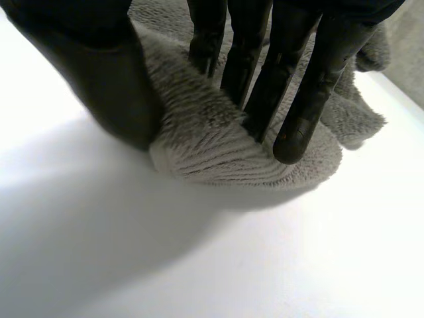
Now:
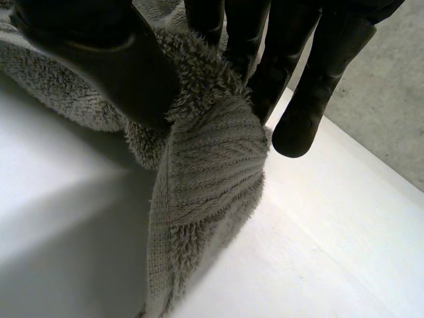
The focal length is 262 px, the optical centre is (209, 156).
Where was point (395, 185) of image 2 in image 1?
out of view
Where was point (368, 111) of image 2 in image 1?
out of view
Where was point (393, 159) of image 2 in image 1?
out of view
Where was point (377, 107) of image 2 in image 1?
out of view
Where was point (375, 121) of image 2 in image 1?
out of view
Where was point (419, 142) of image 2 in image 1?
out of view
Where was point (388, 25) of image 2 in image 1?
out of view
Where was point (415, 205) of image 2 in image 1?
out of view
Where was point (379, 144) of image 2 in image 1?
out of view
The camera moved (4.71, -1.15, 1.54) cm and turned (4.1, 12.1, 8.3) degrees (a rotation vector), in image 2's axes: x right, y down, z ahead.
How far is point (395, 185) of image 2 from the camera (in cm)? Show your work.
Same point in image 1: out of view, so can't triangulate
Depth ≈ 56.7 cm
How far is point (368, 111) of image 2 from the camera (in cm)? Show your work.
Same point in image 1: out of view, so can't triangulate
Depth ≈ 65.5 cm
